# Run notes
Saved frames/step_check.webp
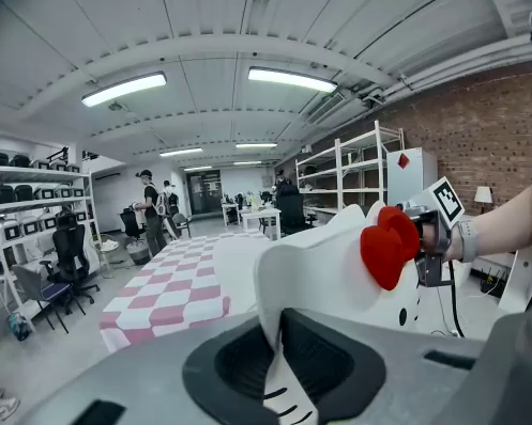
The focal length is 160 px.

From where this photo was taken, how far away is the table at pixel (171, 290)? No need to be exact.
0.4 meters

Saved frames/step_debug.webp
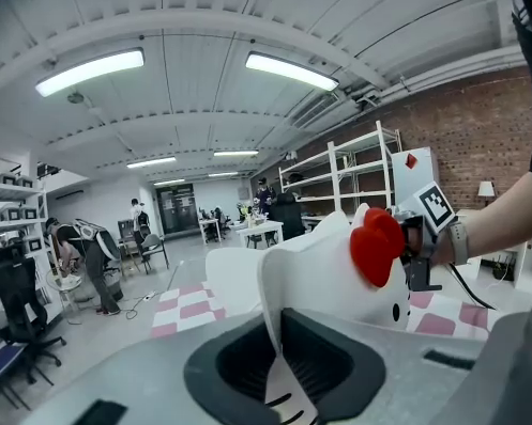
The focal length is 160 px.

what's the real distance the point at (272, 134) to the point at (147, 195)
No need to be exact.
4.7 meters

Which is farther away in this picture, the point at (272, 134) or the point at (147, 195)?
The point at (147, 195)

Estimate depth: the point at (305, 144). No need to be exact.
4.3 meters

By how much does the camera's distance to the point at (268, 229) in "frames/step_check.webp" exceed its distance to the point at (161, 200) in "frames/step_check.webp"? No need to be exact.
1.3 meters

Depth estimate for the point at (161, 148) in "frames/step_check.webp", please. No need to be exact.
4.7 meters

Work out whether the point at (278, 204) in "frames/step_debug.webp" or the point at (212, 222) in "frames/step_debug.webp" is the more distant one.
The point at (212, 222) in "frames/step_debug.webp"

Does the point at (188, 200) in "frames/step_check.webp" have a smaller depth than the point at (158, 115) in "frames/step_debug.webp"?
No

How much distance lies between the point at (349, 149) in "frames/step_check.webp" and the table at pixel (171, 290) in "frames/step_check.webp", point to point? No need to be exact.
3.7 meters

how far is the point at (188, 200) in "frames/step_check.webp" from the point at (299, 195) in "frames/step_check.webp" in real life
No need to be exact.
4.6 meters

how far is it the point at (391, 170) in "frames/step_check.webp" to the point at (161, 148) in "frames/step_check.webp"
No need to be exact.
6.1 meters

